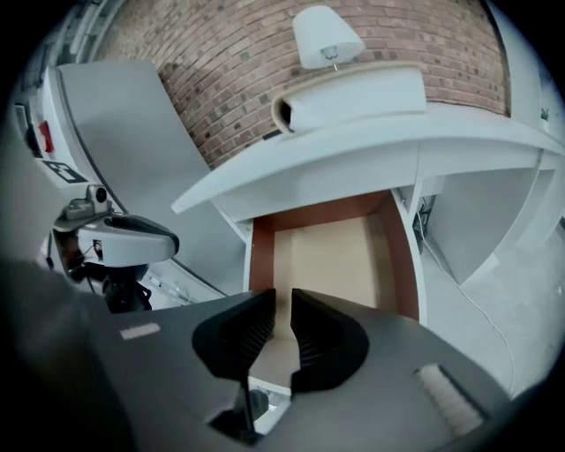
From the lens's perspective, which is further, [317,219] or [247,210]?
[317,219]

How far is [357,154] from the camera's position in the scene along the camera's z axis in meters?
0.131

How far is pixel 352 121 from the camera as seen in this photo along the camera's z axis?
10.1cm

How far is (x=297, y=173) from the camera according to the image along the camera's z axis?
0.162 m

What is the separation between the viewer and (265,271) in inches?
11.93

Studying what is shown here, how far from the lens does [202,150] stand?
664 mm

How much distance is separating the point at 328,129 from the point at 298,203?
0.364ft

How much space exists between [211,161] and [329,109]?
833 millimetres

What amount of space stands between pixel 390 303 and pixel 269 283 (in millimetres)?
274

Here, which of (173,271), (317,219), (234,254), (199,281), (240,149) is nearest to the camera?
(317,219)

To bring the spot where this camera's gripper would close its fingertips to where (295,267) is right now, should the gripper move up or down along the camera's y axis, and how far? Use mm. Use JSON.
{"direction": "down", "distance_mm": 52}

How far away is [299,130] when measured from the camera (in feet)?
0.398

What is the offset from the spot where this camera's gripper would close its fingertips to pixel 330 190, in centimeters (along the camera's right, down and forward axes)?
(6.9, -10.0, 6.7)

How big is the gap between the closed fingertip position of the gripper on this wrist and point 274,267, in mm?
244

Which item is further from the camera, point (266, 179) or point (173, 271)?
point (173, 271)

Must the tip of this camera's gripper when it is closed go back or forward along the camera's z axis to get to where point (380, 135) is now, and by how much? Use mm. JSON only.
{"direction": "back", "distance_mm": 32}

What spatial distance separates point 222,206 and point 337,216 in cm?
24.8

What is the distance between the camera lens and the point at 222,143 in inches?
24.83

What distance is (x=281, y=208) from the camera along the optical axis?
0.696 feet

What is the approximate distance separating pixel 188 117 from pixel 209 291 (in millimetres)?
936

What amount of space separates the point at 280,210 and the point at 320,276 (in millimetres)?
182

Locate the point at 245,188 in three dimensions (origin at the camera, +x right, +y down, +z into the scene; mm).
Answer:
(-59, -54, 190)

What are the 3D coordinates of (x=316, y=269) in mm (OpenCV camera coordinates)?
(73, 105, 295)

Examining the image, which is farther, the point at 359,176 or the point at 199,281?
the point at 199,281

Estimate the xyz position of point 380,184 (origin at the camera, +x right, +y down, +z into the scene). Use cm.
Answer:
(12.8, -5.3, 15.2)

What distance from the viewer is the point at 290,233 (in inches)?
14.14

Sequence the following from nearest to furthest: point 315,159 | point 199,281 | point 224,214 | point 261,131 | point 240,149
point 315,159
point 224,214
point 199,281
point 261,131
point 240,149
